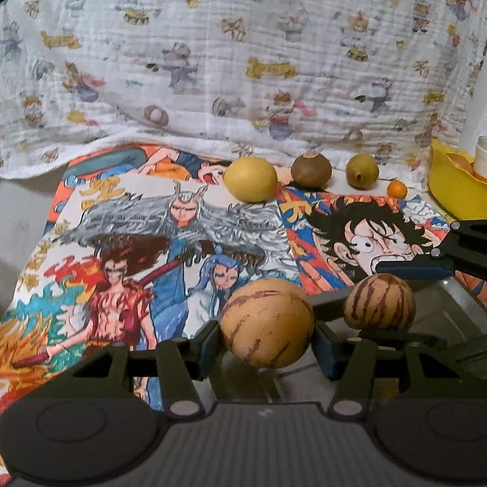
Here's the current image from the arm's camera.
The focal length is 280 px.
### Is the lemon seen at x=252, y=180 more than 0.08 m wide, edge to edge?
no

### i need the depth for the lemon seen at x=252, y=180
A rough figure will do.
0.30 m

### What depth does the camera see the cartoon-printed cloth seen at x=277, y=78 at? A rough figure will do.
0.32 m

